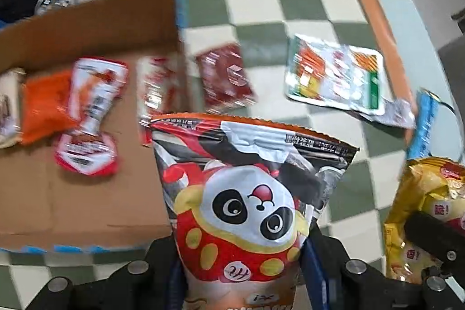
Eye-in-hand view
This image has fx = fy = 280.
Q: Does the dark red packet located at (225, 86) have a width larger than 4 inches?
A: No.
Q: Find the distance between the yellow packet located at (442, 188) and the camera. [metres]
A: 0.131 metres.
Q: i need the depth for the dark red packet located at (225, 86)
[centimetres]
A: 34.5 centimetres.
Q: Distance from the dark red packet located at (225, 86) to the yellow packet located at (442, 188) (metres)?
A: 0.273 metres.
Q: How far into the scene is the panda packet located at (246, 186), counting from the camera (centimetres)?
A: 8.6 centimetres.
